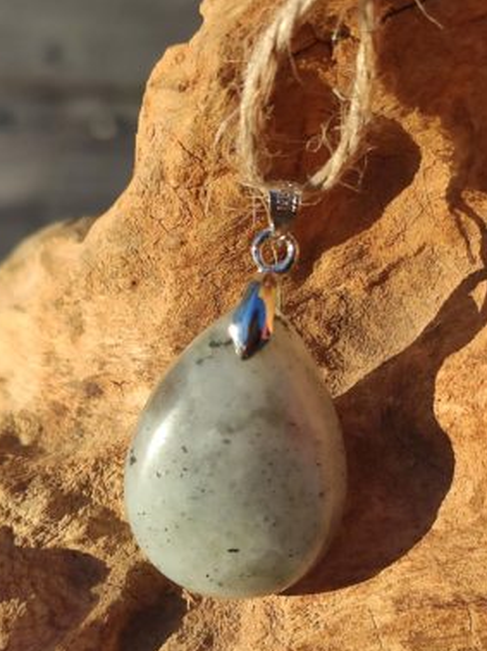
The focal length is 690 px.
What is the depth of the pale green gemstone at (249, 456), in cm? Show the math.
Edges: (228, 316), (228, 598)
Actual span ≈ 3.5 cm
Span in pixels = 598 - 316 = 282 px
Depth = focal length × actual span / span in pixels = 690 × 3.5 / 282 = 8.6 cm
